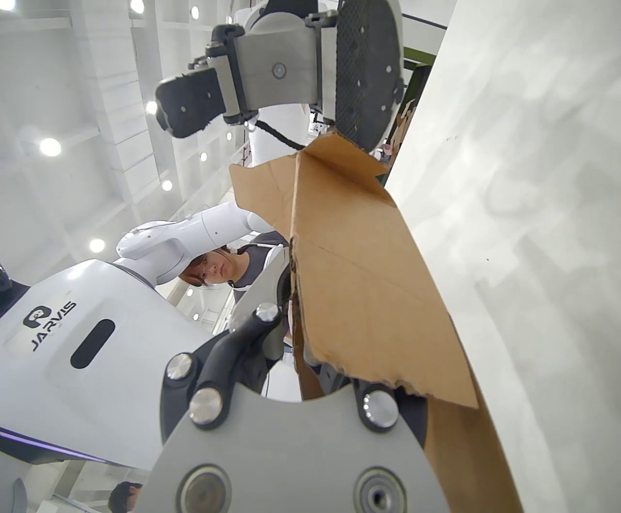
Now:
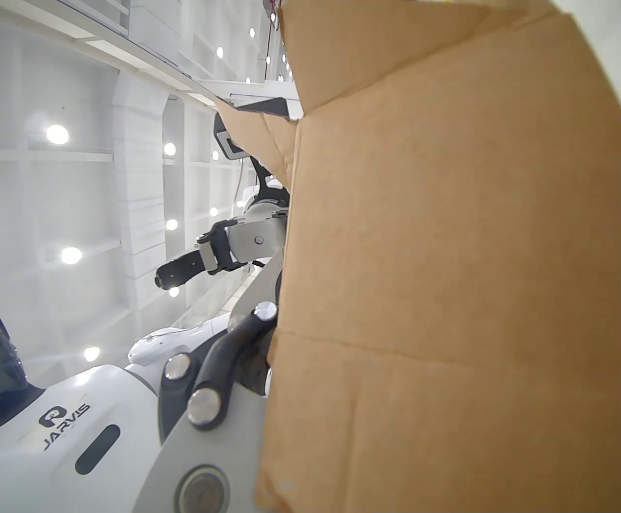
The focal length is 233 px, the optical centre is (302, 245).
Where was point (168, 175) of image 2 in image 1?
[139, 42]
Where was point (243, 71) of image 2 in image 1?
out of view
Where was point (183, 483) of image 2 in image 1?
on the gripper
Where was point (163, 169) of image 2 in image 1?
[132, 33]
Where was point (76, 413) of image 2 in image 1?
[62, 311]
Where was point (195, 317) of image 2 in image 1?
[193, 211]
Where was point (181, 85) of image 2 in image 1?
out of view
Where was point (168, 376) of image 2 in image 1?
on the gripper
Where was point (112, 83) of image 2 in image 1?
out of view
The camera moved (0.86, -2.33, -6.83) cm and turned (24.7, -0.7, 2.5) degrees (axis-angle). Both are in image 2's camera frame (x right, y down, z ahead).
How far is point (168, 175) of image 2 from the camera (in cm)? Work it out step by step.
Same point in image 1: (139, 42)
Lens distortion: too large to triangulate
Depth by eye ≈ 513.7 cm
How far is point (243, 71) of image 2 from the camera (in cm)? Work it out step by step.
Same point in image 1: out of view, so can't triangulate
Depth by eye ≈ 594.9 cm
